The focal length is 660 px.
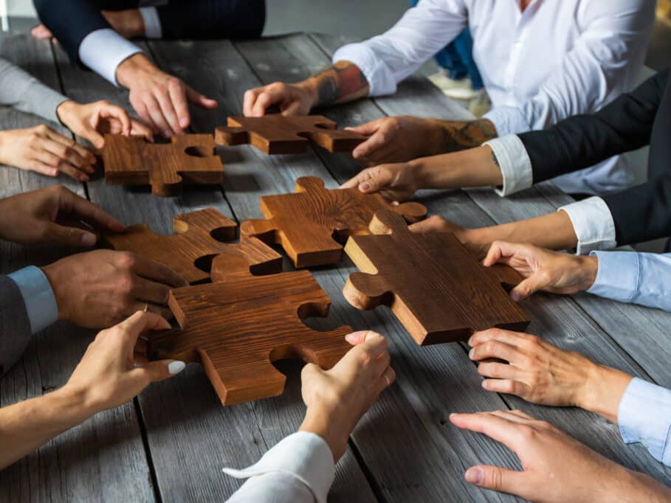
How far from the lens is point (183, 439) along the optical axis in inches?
37.1

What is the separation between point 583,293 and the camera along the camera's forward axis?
1388 millimetres

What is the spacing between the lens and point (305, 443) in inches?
34.9

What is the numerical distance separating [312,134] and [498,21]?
41.3 inches

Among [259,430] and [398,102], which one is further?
[398,102]

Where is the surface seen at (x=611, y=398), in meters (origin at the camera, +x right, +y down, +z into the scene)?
(0.45, 0.24, 1.08)

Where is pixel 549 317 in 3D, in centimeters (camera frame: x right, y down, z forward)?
(42, 13, 131)

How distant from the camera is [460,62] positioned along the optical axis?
12.6 feet

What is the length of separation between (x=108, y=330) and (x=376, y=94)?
1385 mm

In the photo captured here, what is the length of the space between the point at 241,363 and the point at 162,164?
68cm

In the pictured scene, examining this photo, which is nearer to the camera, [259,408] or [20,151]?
[259,408]

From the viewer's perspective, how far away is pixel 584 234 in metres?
1.49

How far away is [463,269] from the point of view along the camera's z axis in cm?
126

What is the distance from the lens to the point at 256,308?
110cm

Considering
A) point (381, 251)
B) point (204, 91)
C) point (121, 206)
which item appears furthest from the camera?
point (204, 91)

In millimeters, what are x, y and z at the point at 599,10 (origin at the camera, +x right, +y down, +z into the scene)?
(803, -733, 2035)

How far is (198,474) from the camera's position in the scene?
2.94 ft

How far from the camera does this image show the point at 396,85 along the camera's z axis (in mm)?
2179

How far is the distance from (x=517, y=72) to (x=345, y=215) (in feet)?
4.17

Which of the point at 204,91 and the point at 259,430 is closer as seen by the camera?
the point at 259,430

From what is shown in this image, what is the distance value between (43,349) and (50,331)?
0.14 ft

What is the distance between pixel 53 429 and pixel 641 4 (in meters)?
1.97

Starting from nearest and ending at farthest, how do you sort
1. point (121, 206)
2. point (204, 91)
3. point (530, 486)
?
point (530, 486) < point (121, 206) < point (204, 91)
